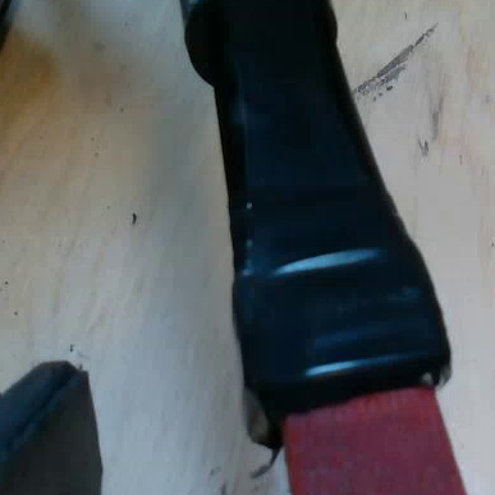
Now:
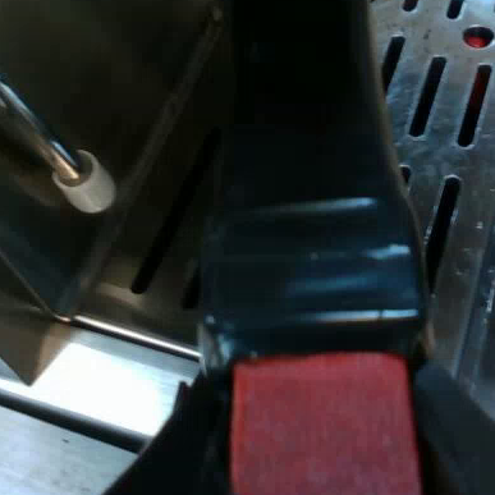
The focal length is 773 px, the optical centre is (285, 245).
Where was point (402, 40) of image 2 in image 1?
out of view
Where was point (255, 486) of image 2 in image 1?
moved
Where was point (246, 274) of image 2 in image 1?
moved
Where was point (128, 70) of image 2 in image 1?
out of view
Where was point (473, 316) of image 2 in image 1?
out of view
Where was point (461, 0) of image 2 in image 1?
out of view
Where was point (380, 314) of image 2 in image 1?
moved
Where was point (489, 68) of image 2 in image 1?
out of view
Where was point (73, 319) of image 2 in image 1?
out of view
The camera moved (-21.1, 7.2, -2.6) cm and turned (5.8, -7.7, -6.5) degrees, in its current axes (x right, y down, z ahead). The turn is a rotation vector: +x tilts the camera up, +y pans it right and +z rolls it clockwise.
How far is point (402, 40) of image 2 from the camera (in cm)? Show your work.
Match in image 1: out of view, so can't triangulate
Estimated depth: about 27.6 cm
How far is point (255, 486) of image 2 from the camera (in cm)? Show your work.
Match in image 1: it moved, so can't triangulate
Estimated depth: about 8.1 cm
